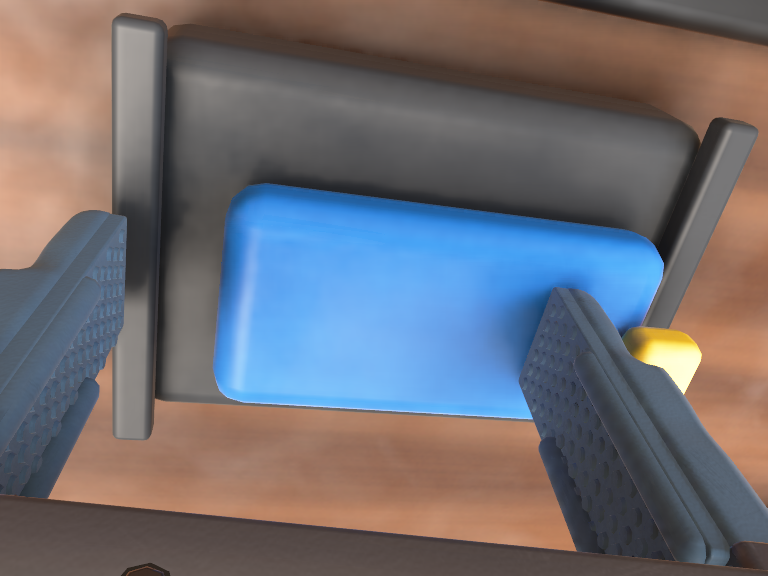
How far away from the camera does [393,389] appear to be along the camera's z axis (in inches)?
6.40

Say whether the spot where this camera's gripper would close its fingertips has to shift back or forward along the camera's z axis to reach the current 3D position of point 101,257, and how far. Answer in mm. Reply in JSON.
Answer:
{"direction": "back", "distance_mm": 29}

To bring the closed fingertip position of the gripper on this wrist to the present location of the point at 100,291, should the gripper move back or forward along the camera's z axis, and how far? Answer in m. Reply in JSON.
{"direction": "back", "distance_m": 0.036}

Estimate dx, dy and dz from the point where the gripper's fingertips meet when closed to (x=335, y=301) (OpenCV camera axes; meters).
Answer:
(-0.001, -0.001, -0.005)

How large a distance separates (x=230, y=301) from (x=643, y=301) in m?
0.098

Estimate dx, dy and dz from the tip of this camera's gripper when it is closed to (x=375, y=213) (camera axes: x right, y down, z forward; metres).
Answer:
(0.008, -0.020, -0.009)

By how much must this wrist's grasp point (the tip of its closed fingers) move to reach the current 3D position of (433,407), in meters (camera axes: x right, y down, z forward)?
(0.023, 0.026, 0.015)

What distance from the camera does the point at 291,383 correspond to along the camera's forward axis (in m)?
0.157

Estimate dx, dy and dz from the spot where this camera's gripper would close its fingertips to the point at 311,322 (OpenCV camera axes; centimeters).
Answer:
(-0.6, 0.4, -0.3)

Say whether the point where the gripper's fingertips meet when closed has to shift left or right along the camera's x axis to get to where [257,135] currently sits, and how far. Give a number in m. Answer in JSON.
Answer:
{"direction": "left", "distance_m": 0.019}

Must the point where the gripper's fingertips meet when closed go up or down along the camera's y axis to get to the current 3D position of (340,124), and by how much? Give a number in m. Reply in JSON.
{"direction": "up", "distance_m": 0.041}

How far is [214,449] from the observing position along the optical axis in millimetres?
235

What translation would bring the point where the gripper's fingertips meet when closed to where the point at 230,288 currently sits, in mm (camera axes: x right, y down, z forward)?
(-24, -4, -8)

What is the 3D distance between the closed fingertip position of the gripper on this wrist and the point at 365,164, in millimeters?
34

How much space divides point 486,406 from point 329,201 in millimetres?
67

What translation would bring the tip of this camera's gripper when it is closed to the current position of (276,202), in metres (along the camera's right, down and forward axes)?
(-0.012, -0.022, -0.014)

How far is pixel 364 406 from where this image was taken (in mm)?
165

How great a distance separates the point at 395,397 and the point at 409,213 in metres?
0.047

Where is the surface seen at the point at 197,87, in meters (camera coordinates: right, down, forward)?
(-0.040, -0.043, 0.143)

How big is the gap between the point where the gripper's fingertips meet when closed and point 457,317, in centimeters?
2.8
